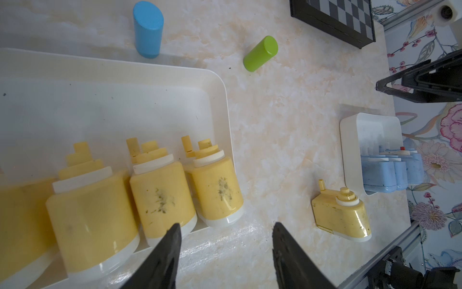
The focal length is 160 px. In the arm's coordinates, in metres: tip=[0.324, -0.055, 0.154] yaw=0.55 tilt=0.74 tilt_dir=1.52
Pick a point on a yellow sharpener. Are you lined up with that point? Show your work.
Yellow sharpener: at (339, 209)
Going straight down, the gripper lands at: (196, 205)
Gap right in the image ≈ 0.272 m
Gap up in the image ≈ -0.041 m
Image right, in the arm's axes = (cos(yaw), sin(yaw)) = (cos(0.55), sin(0.55)) = (0.853, 0.523)
Image up, in the arm's axes = (-sin(yaw), cos(yaw)) = (-0.523, 0.853)
Move = gap right · image right + gap up · image up = 0.272 · (0.853, 0.523) + (-0.041) · (-0.523, 0.853) = (0.253, 0.107) m
New position = tip + move = (0.324, -0.055) + (0.253, 0.107) = (0.577, 0.052) m
Distance to move = √(0.253² + 0.107²) = 0.275 m
Lined up (within 0.02 m)? 0.275 ≥ 0.02, so no
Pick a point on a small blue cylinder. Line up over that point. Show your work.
Small blue cylinder: at (148, 17)
Going straight down, the gripper lands at: (196, 205)
Gap right in the image ≈ -0.050 m
Gap up in the image ≈ 0.180 m
Image right, in the arm's axes = (cos(yaw), sin(yaw)) = (cos(0.55), sin(0.55)) = (0.853, 0.523)
Image up, in the arm's axes = (-sin(yaw), cos(yaw)) = (-0.523, 0.853)
Move = gap right · image right + gap up · image up = -0.050 · (0.853, 0.523) + 0.180 · (-0.523, 0.853) = (-0.137, 0.127) m
New position = tip + move = (0.324, -0.055) + (-0.137, 0.127) = (0.187, 0.072) m
Distance to move = √((-0.137)² + 0.127²) = 0.187 m
Already lined up (within 0.02 m)? 0.187 ≥ 0.02, so no
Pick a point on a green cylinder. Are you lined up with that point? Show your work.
Green cylinder: at (263, 51)
Going straight down, the gripper lands at: (196, 205)
Gap right in the image ≈ 0.109 m
Gap up in the image ≈ 0.197 m
Image right, in the arm's axes = (cos(yaw), sin(yaw)) = (cos(0.55), sin(0.55)) = (0.853, 0.523)
Image up, in the arm's axes = (-sin(yaw), cos(yaw)) = (-0.523, 0.853)
Move = gap right · image right + gap up · image up = 0.109 · (0.853, 0.523) + 0.197 · (-0.523, 0.853) = (-0.010, 0.225) m
New position = tip + move = (0.324, -0.055) + (-0.010, 0.225) = (0.314, 0.170) m
Distance to move = √((-0.010)² + 0.225²) = 0.225 m
Lined up (within 0.02 m)? 0.225 ≥ 0.02, so no
